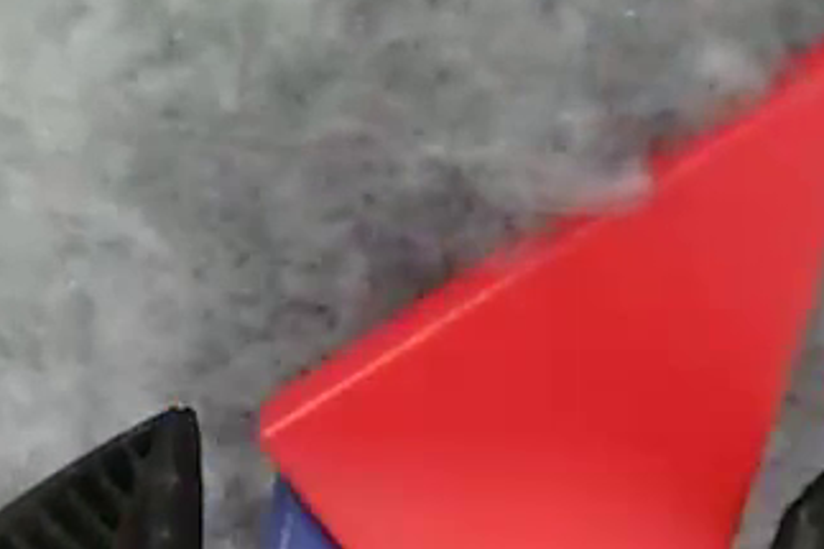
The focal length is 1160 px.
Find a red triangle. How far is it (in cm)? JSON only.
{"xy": [529, 458], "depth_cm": 12.4}
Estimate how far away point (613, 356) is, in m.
0.12
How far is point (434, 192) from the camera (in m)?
0.12
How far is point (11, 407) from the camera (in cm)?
13.5
